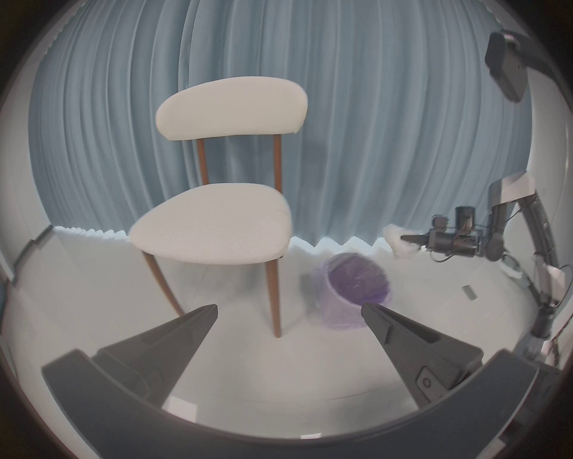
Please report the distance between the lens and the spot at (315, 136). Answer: 59.7 cm
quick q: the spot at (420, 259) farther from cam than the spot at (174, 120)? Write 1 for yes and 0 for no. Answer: 1
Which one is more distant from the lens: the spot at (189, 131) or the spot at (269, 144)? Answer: The spot at (269, 144)
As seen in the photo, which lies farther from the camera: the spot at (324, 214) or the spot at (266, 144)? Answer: The spot at (324, 214)
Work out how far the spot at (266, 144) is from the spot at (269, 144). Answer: 2.0 cm
